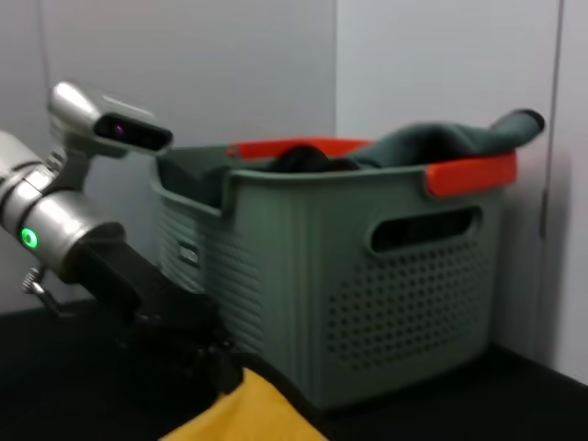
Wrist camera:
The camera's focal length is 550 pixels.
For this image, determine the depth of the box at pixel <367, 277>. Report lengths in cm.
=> around 42.8 centimeters
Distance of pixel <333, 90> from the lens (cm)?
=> around 85.8 centimeters
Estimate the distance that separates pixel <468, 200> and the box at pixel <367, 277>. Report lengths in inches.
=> around 4.4 inches
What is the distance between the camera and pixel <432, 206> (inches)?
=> around 17.2 inches
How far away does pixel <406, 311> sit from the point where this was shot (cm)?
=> around 46.2 centimeters
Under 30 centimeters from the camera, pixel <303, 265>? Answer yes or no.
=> no
